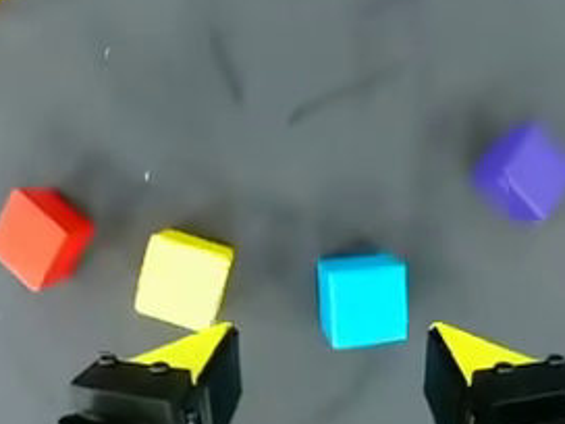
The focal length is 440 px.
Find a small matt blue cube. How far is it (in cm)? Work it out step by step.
Position in the image: (364, 289)
Edge pixels: (321, 303), (406, 298)
Span in the image = √((406 - 321)² + (303 - 298)²) = 85 px
Physical span ≈ 3.1 cm
Distance from the camera = focal length · physical span / span in the image = 440 · 3.1 / 85 = 16.0 cm
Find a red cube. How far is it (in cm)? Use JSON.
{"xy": [40, 237], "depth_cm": 13.5}
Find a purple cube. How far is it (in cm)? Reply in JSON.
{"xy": [526, 171], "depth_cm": 17.3}
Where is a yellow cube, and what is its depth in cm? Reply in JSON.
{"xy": [183, 271], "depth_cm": 14.4}
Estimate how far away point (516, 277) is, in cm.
20.0
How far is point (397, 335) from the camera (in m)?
0.157
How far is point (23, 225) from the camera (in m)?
0.134
